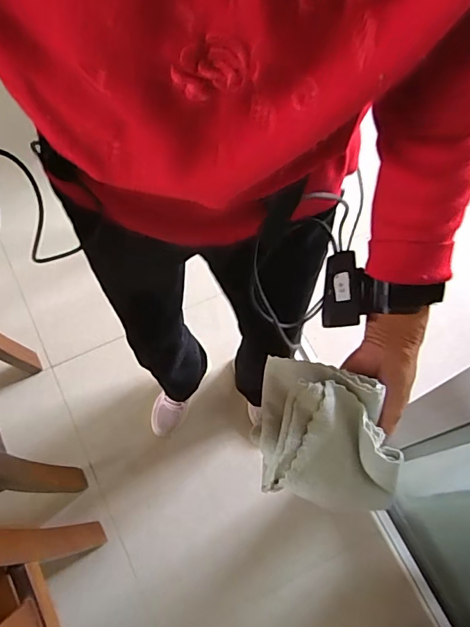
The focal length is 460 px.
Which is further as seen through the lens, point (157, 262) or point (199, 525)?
point (199, 525)

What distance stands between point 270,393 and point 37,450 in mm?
909

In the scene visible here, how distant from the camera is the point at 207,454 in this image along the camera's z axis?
1.197 metres

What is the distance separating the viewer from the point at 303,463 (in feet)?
1.361

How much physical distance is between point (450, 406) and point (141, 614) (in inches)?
33.65

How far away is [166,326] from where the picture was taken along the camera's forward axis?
32.50 inches

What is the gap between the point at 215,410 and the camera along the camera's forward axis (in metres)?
1.248

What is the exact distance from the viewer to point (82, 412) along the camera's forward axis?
121.2 cm

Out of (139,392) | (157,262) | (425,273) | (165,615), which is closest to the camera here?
(425,273)

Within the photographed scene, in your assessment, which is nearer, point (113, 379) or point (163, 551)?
point (163, 551)

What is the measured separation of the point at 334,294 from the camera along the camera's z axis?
43.4 cm

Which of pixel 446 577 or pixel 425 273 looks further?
pixel 446 577

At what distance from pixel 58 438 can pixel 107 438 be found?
0.125 metres

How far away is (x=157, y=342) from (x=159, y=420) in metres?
0.401

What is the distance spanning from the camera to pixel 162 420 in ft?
3.840

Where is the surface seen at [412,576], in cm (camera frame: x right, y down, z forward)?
(43.0, 64.5, 103.8)

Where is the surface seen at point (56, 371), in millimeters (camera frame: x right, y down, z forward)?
(-501, 173, 1256)

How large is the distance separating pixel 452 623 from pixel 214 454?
2.211ft

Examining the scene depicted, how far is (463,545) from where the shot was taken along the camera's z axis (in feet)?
3.037

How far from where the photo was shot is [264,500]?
1.160 metres

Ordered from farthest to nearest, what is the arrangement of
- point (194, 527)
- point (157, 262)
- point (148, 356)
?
1. point (194, 527)
2. point (148, 356)
3. point (157, 262)

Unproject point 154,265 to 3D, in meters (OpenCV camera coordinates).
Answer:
(-0.127, -0.066, 0.729)

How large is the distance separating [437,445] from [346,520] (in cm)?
52.8
